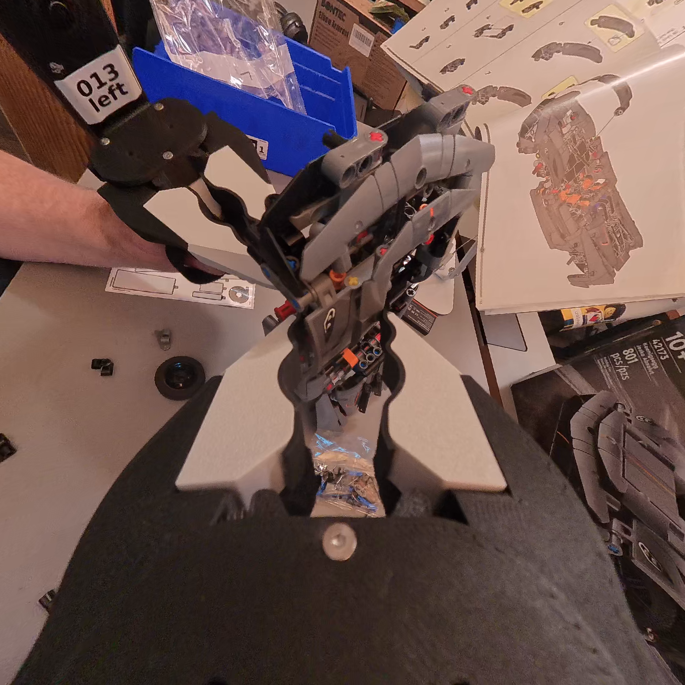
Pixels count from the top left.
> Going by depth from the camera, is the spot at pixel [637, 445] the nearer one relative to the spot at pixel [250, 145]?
No
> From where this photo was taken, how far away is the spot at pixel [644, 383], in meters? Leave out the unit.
0.304
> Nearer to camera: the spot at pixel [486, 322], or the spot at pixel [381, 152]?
spot at pixel [381, 152]
